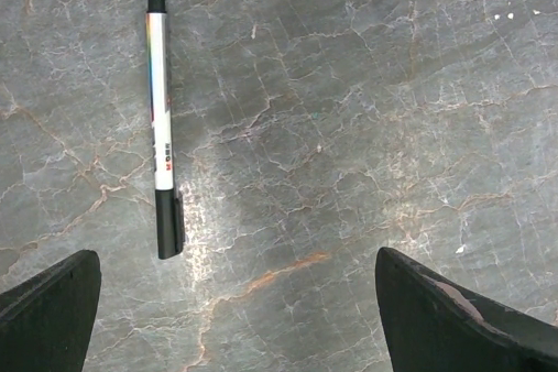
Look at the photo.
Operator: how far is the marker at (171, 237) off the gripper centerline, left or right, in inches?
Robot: About 1.5 in to the left, I think.
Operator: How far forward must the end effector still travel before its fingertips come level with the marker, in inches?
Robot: Around 3.1 in forward.
